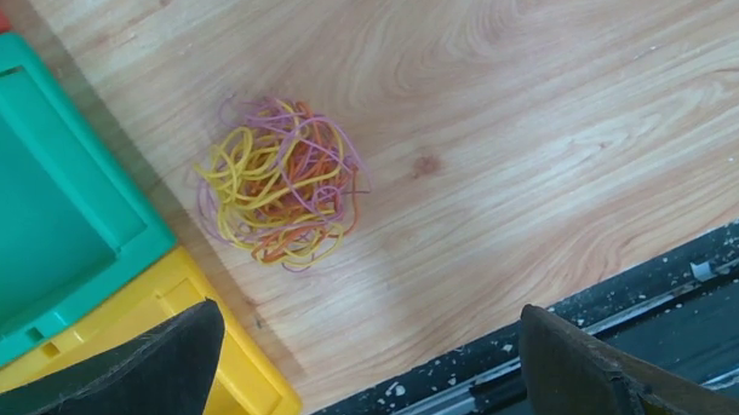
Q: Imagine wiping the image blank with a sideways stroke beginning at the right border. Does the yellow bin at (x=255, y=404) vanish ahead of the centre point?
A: no
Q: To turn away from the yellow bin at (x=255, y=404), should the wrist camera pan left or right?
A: right
